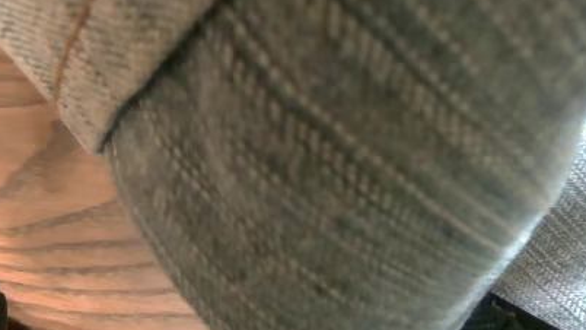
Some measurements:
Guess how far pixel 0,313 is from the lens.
~90 millimetres

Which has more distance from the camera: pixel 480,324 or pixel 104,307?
Pixel 104,307

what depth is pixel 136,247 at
~109 millimetres

